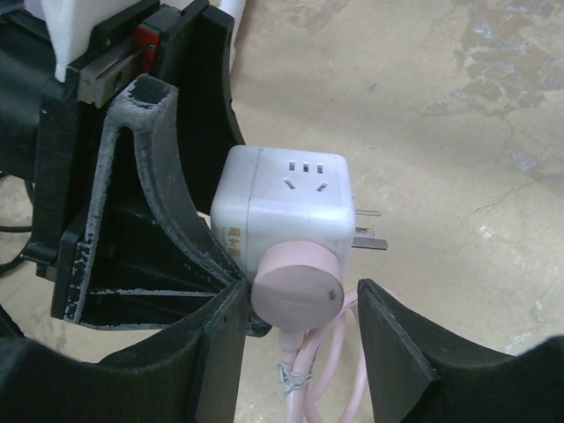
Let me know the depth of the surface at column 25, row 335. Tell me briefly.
The distance between the lens and the surface at column 25, row 335 is 0.375 metres.

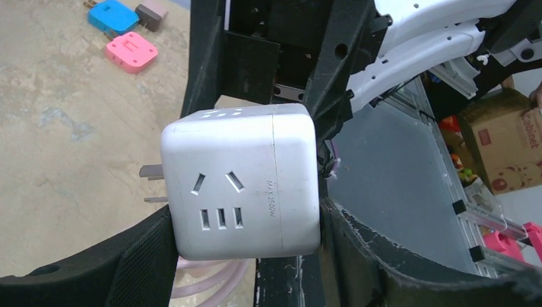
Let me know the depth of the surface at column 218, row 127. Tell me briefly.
The distance between the lens and the surface at column 218, row 127 is 0.116 metres.

